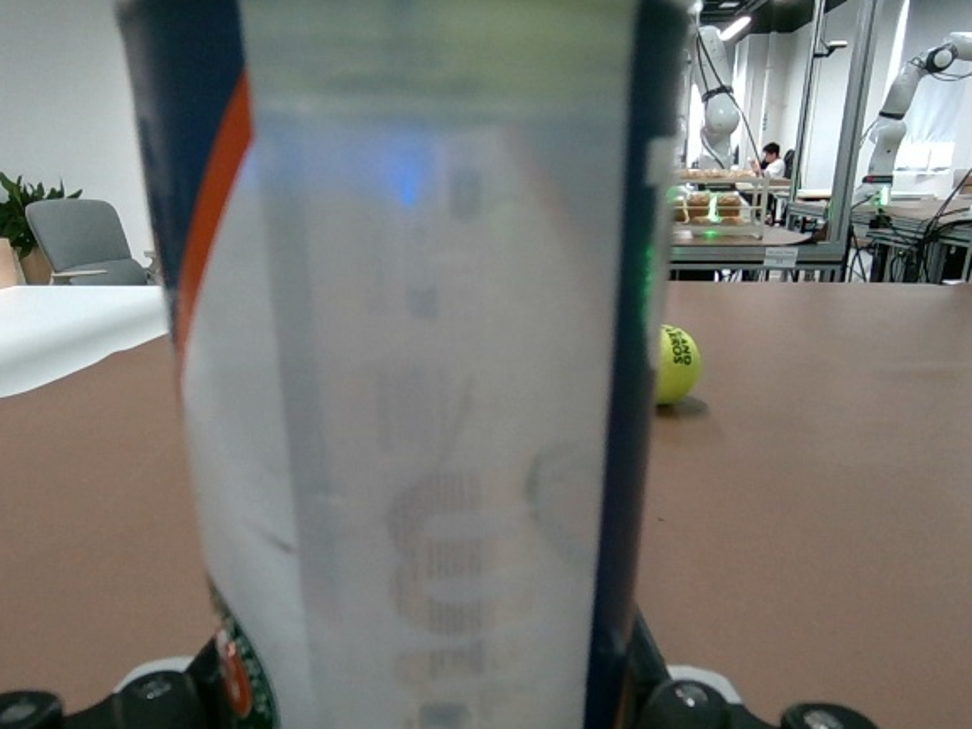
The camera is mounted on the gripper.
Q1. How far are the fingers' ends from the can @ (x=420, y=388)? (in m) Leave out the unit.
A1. 0.106

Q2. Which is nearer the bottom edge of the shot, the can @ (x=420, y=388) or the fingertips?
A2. the fingertips

